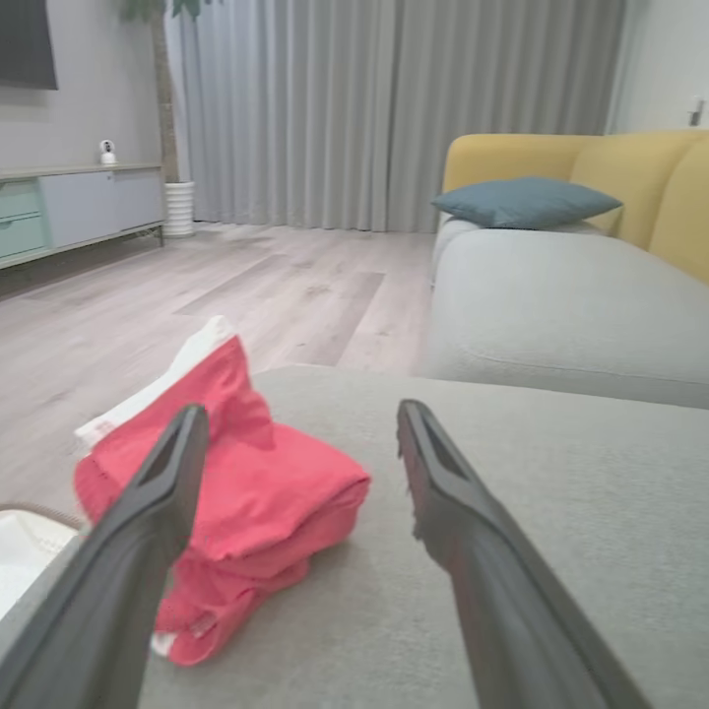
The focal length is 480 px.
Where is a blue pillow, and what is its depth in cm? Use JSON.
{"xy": [529, 203], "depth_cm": 162.1}
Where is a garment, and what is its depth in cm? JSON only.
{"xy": [284, 490], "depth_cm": 25.7}
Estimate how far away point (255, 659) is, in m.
0.239
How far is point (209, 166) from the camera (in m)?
3.978
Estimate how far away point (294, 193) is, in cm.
386.1
